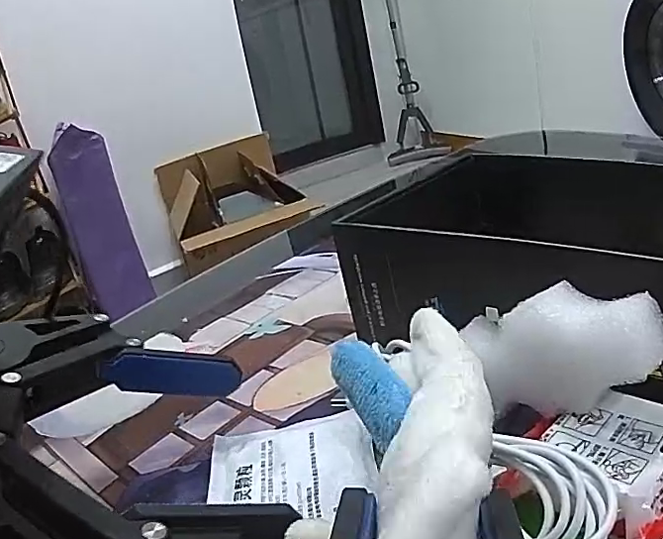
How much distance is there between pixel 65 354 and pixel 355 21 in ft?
8.235

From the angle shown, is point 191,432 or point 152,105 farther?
point 152,105

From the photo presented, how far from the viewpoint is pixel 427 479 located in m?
0.102

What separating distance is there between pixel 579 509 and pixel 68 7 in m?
1.636

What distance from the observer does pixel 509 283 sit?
8.59 inches

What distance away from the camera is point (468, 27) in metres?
2.151

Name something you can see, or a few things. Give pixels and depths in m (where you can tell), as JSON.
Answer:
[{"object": "coiled white cable", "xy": [552, 485]}, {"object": "black open box", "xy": [552, 260], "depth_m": 0.201}, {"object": "red-edged sachet", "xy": [651, 456], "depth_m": 0.157}]

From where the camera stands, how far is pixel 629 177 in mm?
278

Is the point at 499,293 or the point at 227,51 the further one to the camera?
the point at 227,51

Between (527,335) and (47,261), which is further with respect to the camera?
(47,261)

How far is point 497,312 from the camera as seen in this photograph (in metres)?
0.227

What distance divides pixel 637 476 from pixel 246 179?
155.2cm

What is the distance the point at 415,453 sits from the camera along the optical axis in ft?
0.360

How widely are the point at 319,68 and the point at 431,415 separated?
252.8 cm

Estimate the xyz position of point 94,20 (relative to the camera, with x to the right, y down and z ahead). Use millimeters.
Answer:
(-636, -665, 1421)

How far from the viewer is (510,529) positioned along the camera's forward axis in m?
0.094

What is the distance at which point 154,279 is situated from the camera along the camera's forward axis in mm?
1656

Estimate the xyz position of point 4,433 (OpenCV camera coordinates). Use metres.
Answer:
(-0.100, 0.044, 0.158)
